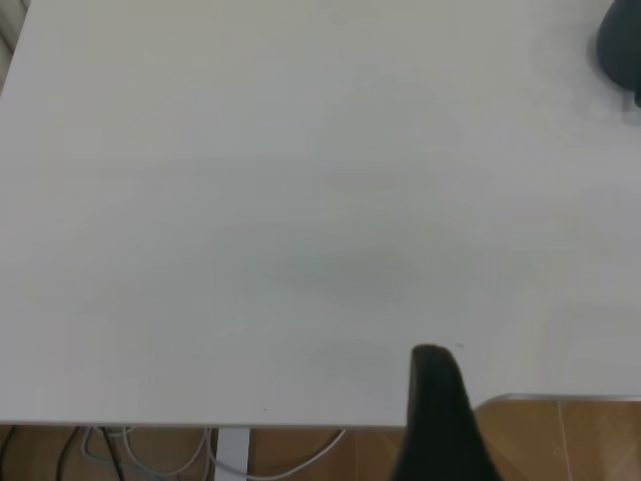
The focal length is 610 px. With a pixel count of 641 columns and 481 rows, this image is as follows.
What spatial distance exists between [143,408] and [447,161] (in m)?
0.320

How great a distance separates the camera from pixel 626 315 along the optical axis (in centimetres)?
47.5

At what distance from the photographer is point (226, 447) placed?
4.093ft

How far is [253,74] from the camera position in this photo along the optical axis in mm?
585

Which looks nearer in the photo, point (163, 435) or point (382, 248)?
point (382, 248)

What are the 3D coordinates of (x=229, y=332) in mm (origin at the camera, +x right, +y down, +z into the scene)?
(-76, 66, 478)

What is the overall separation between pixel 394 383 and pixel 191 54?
1.815ft

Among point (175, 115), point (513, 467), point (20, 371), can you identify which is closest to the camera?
point (20, 371)

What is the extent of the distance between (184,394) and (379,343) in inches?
5.93

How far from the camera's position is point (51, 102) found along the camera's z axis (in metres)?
0.577

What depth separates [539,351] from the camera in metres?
0.465

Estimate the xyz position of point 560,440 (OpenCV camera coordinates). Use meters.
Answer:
(0.466, 0.386, 1.241)

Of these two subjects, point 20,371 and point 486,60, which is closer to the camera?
point 20,371

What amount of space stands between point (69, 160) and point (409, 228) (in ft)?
1.002

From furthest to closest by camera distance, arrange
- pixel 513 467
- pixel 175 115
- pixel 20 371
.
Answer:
pixel 513 467
pixel 175 115
pixel 20 371

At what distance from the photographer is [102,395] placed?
461 mm

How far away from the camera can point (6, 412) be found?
0.458m

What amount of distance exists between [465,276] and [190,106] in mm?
293

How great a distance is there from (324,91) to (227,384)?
283 mm

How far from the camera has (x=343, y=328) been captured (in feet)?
1.565

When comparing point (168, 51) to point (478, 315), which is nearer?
point (478, 315)

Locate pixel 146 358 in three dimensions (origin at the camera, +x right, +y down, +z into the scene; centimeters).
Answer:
(-13.8, 8.5, 47.1)

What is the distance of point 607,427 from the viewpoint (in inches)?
49.19
